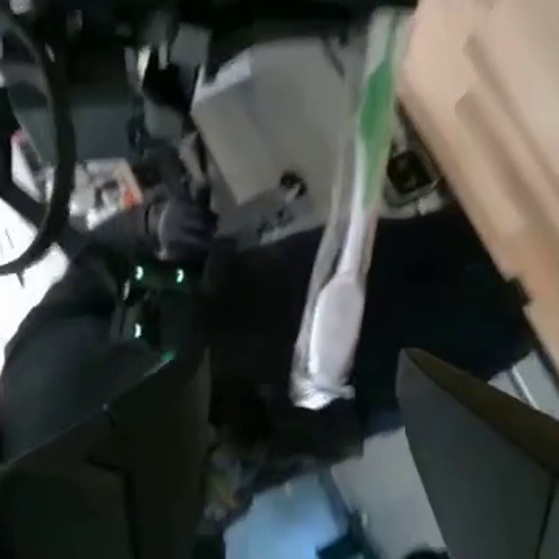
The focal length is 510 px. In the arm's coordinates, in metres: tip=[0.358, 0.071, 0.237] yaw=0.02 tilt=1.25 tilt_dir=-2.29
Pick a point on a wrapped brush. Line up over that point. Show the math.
Wrapped brush: at (342, 233)
Going straight down, the gripper lands: right of the picture
Offset right in the picture ≈ -0.039 m
Offset up in the picture ≈ -0.032 m
Picture right, in the arm's axes = (cos(yaw), sin(yaw)) = (cos(0.02), sin(0.02)) = (1.000, 0.020)
Picture up, in the arm's axes = (-sin(yaw), cos(yaw)) = (-0.020, 1.000)
Move = offset right × picture right + offset up × picture up = -0.039 × (1.000, 0.020) + (-0.032) × (-0.020, 1.000) = (-0.038, -0.033) m
Goal = tip + move = (0.358, 0.071) + (-0.038, -0.033) = (0.320, 0.038) m
Distance to move = √((-0.038)² + (-0.033)²) = 0.050 m
Lined up before moving (within 0.02 m)? 0.050 ≥ 0.02, so no
